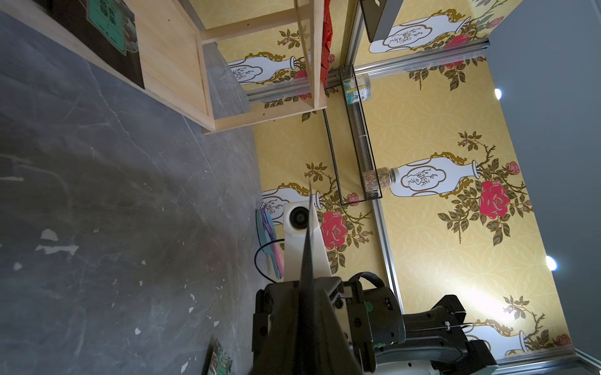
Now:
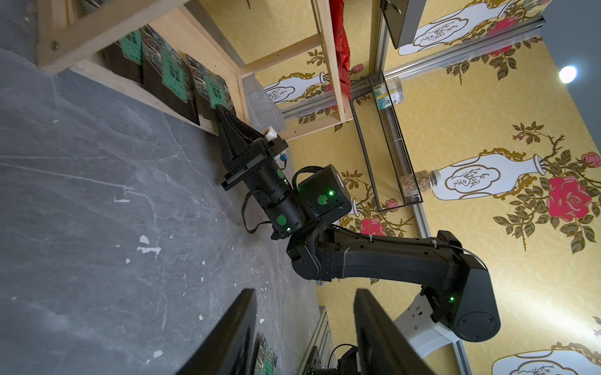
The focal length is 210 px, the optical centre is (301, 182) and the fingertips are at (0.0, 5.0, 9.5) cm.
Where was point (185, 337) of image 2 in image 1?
[113, 359]
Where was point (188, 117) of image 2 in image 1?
[127, 75]
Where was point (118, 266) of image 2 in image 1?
[3, 274]
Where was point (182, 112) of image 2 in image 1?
[119, 68]
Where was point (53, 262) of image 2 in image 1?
out of view
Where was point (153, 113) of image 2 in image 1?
[72, 60]
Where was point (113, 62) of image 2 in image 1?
out of view
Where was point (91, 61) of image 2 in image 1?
out of view
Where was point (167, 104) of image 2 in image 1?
[95, 51]
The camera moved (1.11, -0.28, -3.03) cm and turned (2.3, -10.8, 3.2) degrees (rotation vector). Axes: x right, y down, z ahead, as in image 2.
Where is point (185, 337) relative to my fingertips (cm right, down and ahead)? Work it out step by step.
Same point in image 1: (113, 359)
Lens distortion: small
Without the rotation = (113, 359) rotated by (-2.3, 10.8, -3.2) degrees = (179, 358)
Shift in y = 358 - 337 = 21 px
Pixels from centre = 358 - 182 = 176 px
Depth = (focal length · move down - pixels from centre · move ahead) / shift = (210 · (-0.28) - 176 · (-3.03)) / 21 = (-58.8 - (-533.28)) / 21 = 474.48 / 21 = 22.6 cm
Right of the camera ≈ -12.6 cm
Down from the camera ≈ 15.7 cm
From the fingertips = (right, down, depth) - fingertips = (-12.6, 15.7, 22.6) - (0.0, 5.0, 9.5) = (-12.6, 10.7, 13.1) cm
Between the fingers? no
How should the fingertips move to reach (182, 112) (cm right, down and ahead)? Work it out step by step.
Same point in image 1: (119, 68)
Lens distortion: small
Without the rotation = (119, 68) rotated by (-2.3, 10.8, -3.2) degrees = (177, 100)
Shift in y = 100 - 112 = -12 px
Pixels from centre = 100 - 182 = -82 px
Depth = (focal length · move down - pixels from centre · move ahead) / shift = (210 · (-0.28) - (-82) · (-3.03)) / (-12) = (-58.8 - 248.46) / (-12) = -307.26 / (-12) = 25.6 cm
Right of the camera ≈ -14.6 cm
Down from the camera ≈ -7.9 cm
From the fingertips = (right, down, depth) - fingertips = (-14.6, -7.9, 25.6) - (0.0, 5.0, 9.5) = (-14.6, -12.9, 16.1) cm
Between the fingers? no
